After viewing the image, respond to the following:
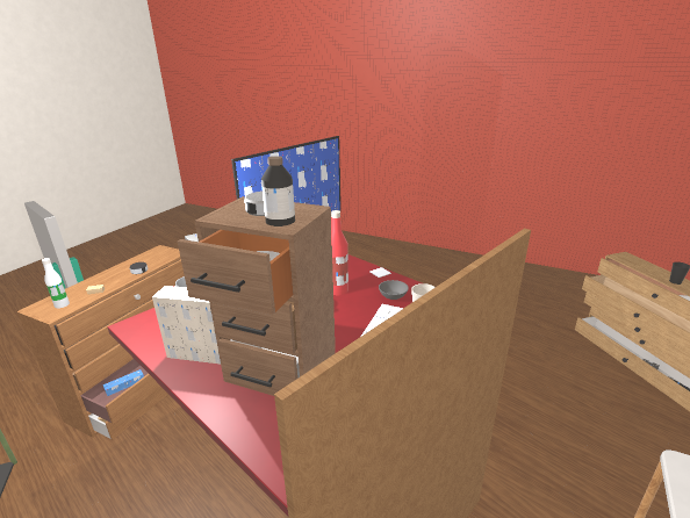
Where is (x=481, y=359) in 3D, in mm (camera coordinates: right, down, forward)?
(409, 302, 1282)

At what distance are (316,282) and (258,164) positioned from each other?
646 millimetres

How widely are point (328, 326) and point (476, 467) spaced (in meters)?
0.955

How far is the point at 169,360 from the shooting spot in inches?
48.18

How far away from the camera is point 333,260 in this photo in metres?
1.479

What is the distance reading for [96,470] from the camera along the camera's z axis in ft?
6.442

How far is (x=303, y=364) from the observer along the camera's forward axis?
39.58 inches

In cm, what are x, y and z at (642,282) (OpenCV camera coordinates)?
(168.9, 13.6, 242.4)

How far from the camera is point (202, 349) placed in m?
1.193

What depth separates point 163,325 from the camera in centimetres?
118.4

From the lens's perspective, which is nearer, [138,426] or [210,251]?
[210,251]

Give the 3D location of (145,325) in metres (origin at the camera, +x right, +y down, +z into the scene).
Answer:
(-0.641, 0.215, 1.384)

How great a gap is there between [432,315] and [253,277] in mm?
400

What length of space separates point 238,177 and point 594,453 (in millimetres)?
2012

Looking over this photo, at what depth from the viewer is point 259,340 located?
1.007 m

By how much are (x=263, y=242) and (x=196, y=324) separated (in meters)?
0.320

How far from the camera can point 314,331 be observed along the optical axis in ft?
3.395

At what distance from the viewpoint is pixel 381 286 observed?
1.535 m

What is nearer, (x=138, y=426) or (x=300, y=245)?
(x=300, y=245)

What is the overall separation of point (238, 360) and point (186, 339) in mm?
216
